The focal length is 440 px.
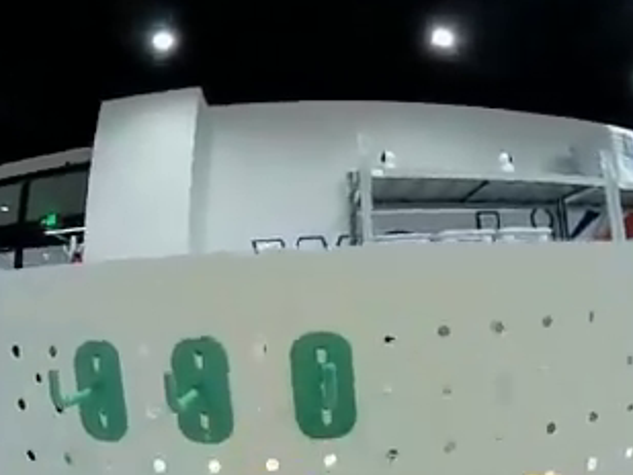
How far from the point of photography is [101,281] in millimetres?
178

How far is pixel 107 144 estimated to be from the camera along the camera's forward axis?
2.511 meters

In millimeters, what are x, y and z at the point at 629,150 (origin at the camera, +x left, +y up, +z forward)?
(-2052, 656, 2315)

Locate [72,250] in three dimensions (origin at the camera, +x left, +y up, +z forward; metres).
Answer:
(1.433, -0.037, 2.237)

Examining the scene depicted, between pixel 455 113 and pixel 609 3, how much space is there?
139.1cm

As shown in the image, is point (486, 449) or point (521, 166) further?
point (521, 166)

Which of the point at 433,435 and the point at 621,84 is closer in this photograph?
the point at 433,435

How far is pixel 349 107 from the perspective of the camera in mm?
2902

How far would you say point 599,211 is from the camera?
271.3 centimetres

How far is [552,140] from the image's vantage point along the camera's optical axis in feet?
9.552

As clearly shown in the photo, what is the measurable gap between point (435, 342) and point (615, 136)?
2961 millimetres

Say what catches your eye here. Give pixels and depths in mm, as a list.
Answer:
- white perforated mounting plate (603, 398): 168 mm

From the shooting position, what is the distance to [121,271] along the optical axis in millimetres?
179

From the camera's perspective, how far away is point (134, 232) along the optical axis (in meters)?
2.396

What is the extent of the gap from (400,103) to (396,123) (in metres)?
0.181

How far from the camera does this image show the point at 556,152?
9.475 feet

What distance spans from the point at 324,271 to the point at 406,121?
114.06 inches

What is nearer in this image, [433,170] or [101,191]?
[433,170]
